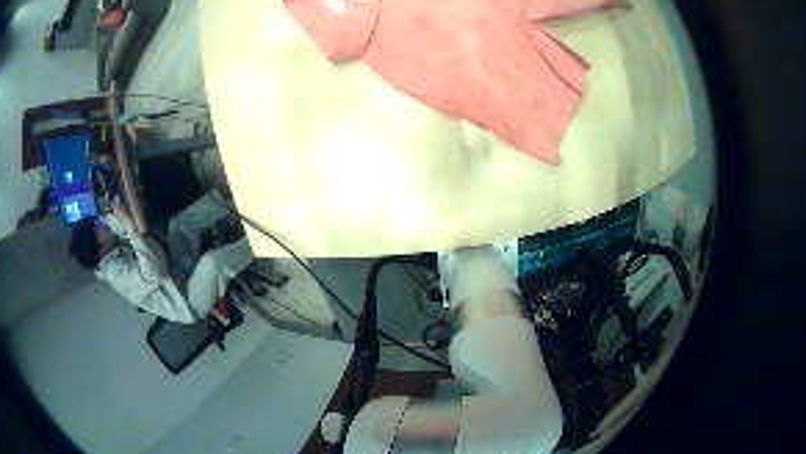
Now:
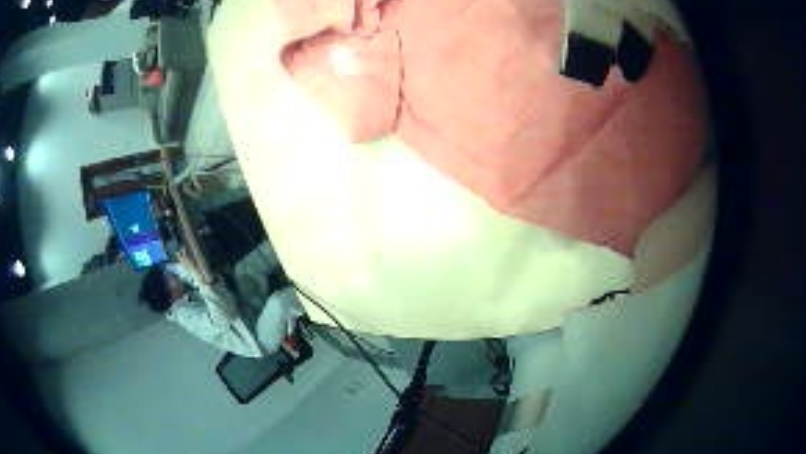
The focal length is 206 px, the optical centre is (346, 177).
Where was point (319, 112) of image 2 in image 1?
[303, 39]
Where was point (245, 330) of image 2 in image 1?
[175, 291]
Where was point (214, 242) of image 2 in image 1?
[148, 195]
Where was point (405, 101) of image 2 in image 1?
[375, 37]
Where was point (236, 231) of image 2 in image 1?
[171, 185]
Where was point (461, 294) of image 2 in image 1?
[400, 199]
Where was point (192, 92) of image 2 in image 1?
[146, 37]
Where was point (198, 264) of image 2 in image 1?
[132, 213]
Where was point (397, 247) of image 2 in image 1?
[350, 155]
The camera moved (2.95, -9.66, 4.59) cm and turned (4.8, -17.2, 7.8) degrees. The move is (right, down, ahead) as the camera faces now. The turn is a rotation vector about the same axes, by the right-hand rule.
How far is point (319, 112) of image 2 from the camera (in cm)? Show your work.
In image 1: (303, 39)
Lens distortion: too large to triangulate
Depth ≈ 25.5 cm
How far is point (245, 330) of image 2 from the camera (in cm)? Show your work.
In image 1: (175, 291)
Lens distortion: too large to triangulate
Depth ≈ 98.1 cm
